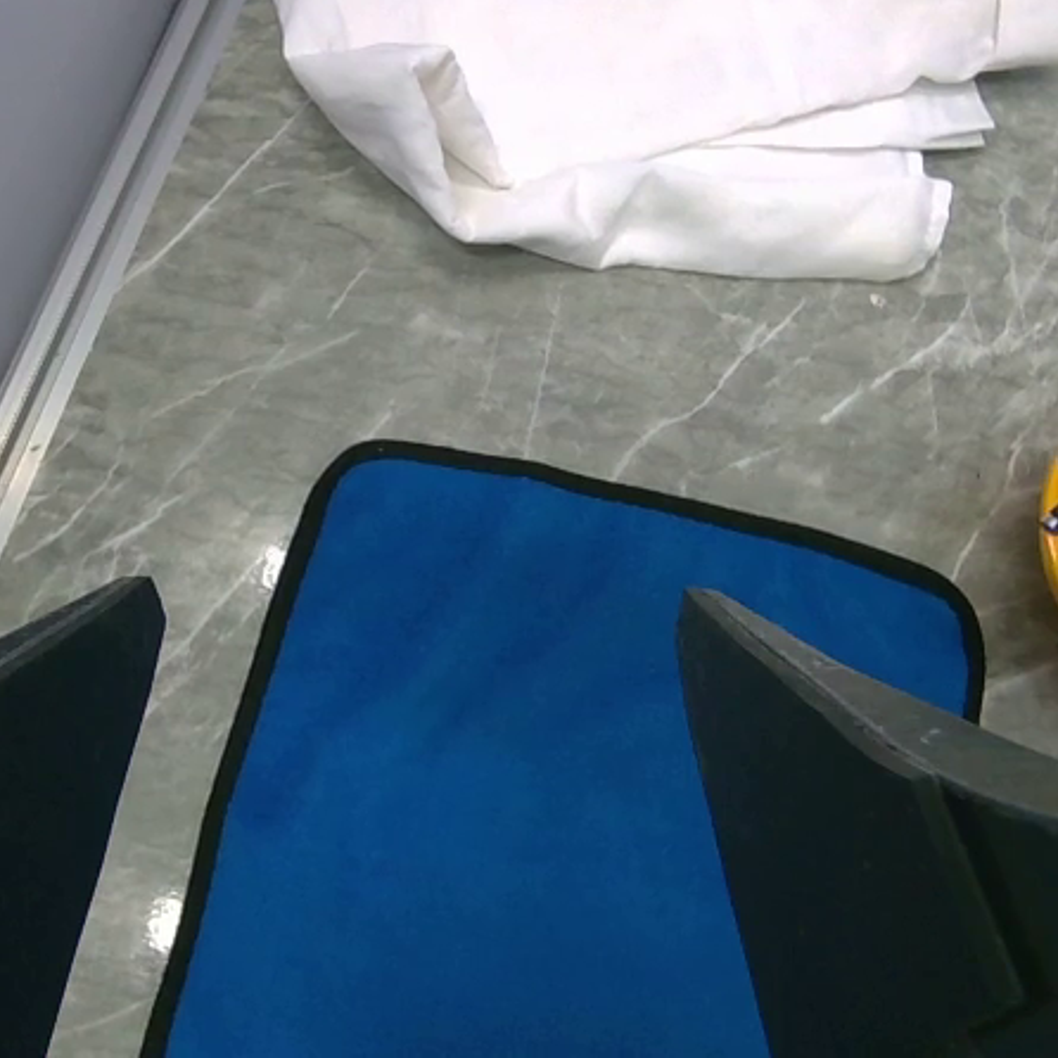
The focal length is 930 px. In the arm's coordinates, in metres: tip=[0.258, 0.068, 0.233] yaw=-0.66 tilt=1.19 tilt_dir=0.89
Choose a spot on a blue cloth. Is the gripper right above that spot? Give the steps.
Blue cloth: at (468, 862)
Going straight down, the gripper lands at: (411, 710)
Offset right in the image ≈ 0.022 m
Offset up in the image ≈ -0.055 m
Image right, in the arm's axes = (cos(yaw), sin(yaw)) = (cos(-0.66), sin(-0.66)) = (0.790, -0.613)
Image up, in the arm's axes = (-sin(yaw), cos(yaw)) = (0.613, 0.790)
Move = offset right · image right + offset up · image up = 0.022 · (0.790, -0.613) + (-0.055) · (0.613, 0.790) = (-0.016, -0.057) m
Goal = tip + move = (0.258, 0.068) + (-0.016, -0.057) = (0.242, 0.011) m
Distance to move = √((-0.016)² + (-0.057)²) = 0.059 m
Lined up (within 0.02 m)? 0.059 ≥ 0.02, so no
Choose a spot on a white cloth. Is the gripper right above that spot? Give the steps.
White cloth: at (696, 96)
Going straight down, the gripper lands at: (411, 710)
Offset right in the image ≈ 0.123 m
Offset up in the image ≈ 0.272 m
Image right, in the arm's axes = (cos(yaw), sin(yaw)) = (cos(-0.66), sin(-0.66)) = (0.790, -0.613)
Image up, in the arm's axes = (-sin(yaw), cos(yaw)) = (0.613, 0.790)
Move = offset right · image right + offset up · image up = 0.123 · (0.790, -0.613) + 0.272 · (0.613, 0.790) = (0.264, 0.139) m
Goal = tip + move = (0.258, 0.068) + (0.264, 0.139) = (0.522, 0.207) m
Distance to move = √(0.264² + 0.139²) = 0.298 m
Lined up (within 0.02 m)? 0.298 ≥ 0.02, so no
